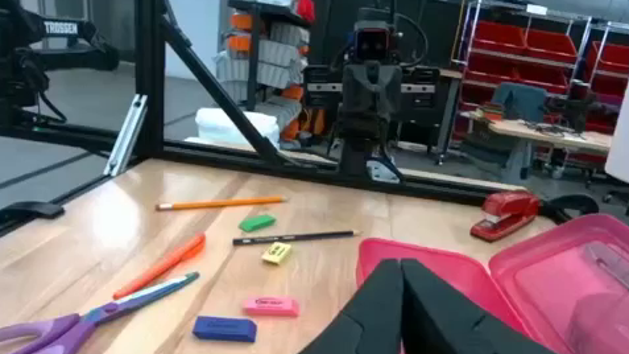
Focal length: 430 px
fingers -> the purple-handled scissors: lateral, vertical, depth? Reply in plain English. Move the gripper 23.0 cm to the left, 14.5 cm down and 16.4 cm forward.
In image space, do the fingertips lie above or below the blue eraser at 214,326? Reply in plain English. The fingertips appear above the blue eraser at 214,326 in the picture.
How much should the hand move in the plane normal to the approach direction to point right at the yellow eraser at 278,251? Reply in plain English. Aligning the claw with the yellow eraser at 278,251 in gripper coordinates takes 10.1 cm to the left and 17.0 cm down.
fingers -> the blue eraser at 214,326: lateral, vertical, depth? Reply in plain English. Move the gripper 12.8 cm to the left, 16.2 cm down and 19.6 cm forward.
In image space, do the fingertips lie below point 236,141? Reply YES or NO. YES.
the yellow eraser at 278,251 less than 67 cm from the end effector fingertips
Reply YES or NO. YES
